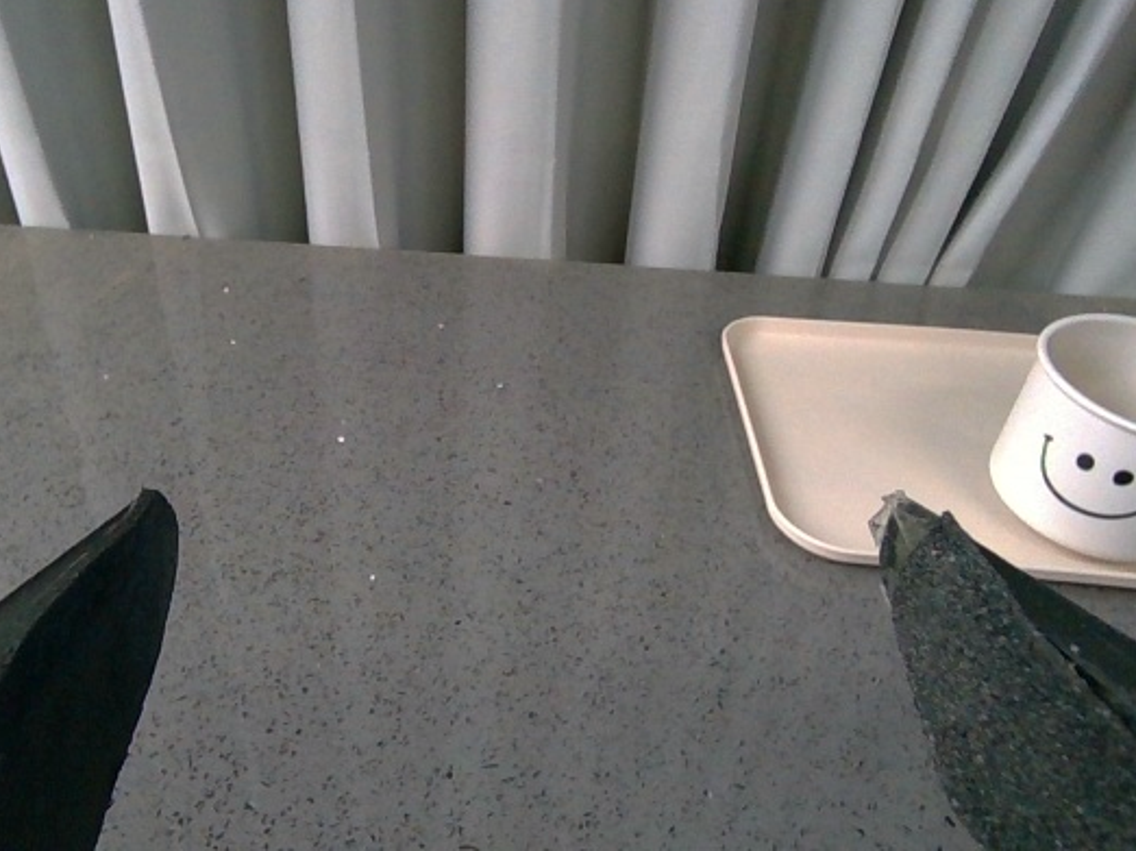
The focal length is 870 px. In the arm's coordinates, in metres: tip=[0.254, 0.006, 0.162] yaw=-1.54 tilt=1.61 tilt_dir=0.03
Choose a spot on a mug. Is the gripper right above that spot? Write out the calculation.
Mug: pixel (1065, 460)
Spot straight below the gripper: below the image
Offset right in the image ≈ 0.285 m
Offset up in the image ≈ 0.248 m
Image right, in the arm's axes = (cos(yaw), sin(yaw)) = (cos(-1.54), sin(-1.54)) = (0.031, -1.000)
Image up, in the arm's axes = (-sin(yaw), cos(yaw)) = (1.000, 0.031)
Move = offset right × image right + offset up × image up = 0.285 × (0.031, -1.000) + 0.248 × (1.000, 0.031) = (0.257, -0.277) m
Target = tip + move = (0.254, 0.006) + (0.257, -0.277) = (0.511, -0.271) m
Distance to move = √(0.257² + (-0.277)²) = 0.378 m
Lined up (within 0.02 m)? 0.378 ≥ 0.02, so no
